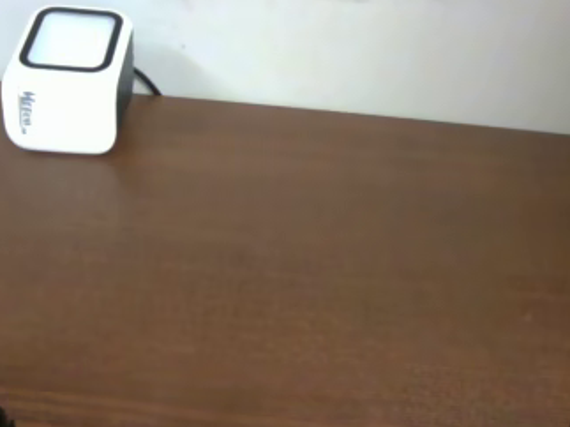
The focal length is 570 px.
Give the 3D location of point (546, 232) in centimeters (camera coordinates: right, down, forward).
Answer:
(20.7, 1.5, 45.2)

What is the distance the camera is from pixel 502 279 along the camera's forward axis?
1.290 feet

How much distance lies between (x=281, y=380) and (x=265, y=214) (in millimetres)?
161

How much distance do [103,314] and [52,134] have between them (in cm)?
20.7

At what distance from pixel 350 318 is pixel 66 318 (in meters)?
0.164

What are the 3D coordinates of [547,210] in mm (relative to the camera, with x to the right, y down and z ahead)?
(222, -2, 481)

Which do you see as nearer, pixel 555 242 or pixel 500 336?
pixel 500 336

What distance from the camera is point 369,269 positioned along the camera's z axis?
1.273 feet

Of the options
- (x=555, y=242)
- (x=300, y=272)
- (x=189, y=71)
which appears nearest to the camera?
(x=300, y=272)

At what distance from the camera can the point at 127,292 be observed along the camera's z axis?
0.345 metres

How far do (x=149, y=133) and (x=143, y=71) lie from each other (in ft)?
0.342

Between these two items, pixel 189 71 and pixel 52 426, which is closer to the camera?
pixel 52 426

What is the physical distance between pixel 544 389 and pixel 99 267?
0.272 m

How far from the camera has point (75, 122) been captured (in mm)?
465

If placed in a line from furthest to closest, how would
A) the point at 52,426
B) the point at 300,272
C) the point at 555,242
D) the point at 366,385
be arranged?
the point at 555,242 → the point at 300,272 → the point at 366,385 → the point at 52,426

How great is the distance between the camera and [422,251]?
1.355 ft

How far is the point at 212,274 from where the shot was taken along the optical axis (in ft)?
1.201

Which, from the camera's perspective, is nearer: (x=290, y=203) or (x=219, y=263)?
(x=219, y=263)

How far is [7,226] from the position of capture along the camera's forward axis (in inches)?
15.30

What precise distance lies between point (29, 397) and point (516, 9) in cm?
54.5

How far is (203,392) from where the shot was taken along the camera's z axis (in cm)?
28.7

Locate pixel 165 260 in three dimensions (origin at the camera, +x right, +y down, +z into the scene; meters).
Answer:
(-0.078, 0.031, 0.374)

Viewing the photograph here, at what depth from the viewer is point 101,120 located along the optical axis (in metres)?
0.468
